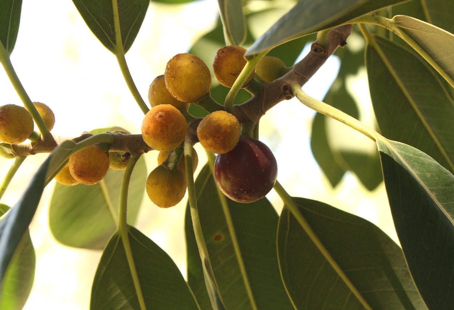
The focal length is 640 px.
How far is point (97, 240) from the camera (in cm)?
28.3
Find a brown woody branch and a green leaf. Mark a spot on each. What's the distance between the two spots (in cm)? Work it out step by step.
Brown woody branch: at (240, 111), depth ≈ 20.8 cm
Green leaf: at (349, 255), depth ≈ 22.2 cm
Gap across the image ≈ 6.2 cm
Depth gap = 22.2 − 20.8 = 1.4 cm
Total distance = √(gap across the image² + depth gap²) = √(6.2² + 1.4²) = 6.4 cm
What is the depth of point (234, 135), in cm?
18.7
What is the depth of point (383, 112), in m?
0.268
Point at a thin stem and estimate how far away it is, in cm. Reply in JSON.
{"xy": [333, 112], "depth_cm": 19.3}
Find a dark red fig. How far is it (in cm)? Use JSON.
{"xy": [246, 171], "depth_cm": 19.2}
